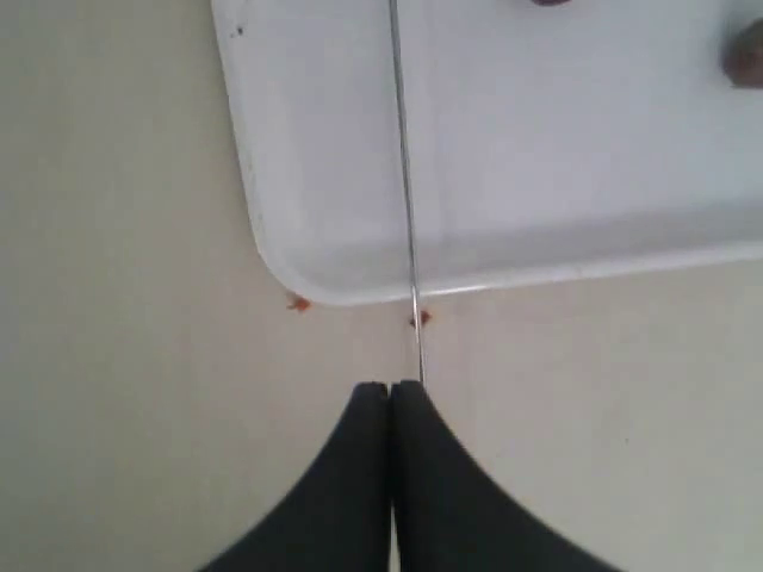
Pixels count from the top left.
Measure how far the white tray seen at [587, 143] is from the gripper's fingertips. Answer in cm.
13.7
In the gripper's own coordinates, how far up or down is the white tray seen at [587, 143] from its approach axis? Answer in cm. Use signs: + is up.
4.0
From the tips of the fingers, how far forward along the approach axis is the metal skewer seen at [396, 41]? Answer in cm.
10.9
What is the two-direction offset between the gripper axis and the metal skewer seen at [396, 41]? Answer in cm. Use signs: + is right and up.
(0.5, 7.4)
